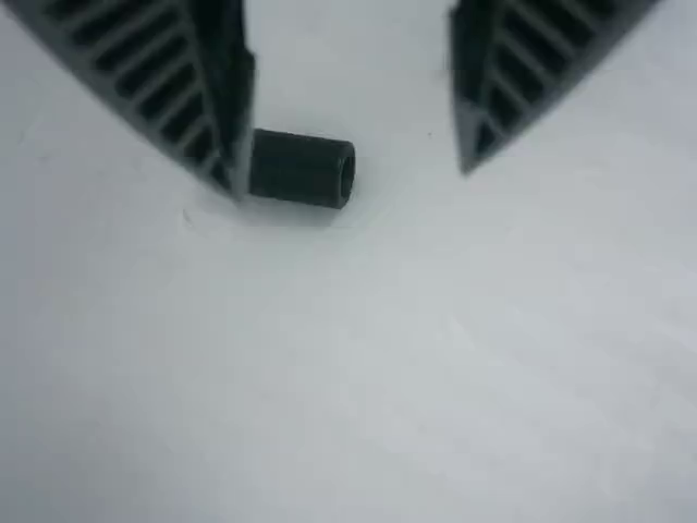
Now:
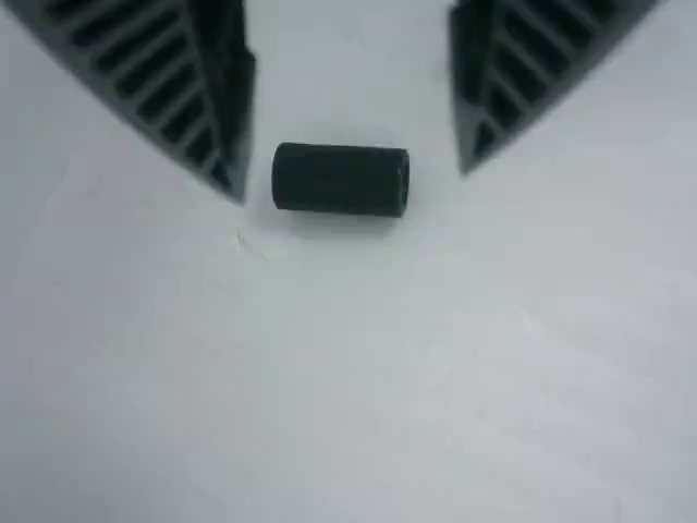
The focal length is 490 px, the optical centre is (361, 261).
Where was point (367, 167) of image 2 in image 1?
moved
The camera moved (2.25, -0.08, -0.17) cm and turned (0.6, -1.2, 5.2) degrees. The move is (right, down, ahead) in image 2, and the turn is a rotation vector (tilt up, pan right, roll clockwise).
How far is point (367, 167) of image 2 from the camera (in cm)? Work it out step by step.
Match in image 1: it moved, so can't triangulate
Depth by eye: about 19.9 cm
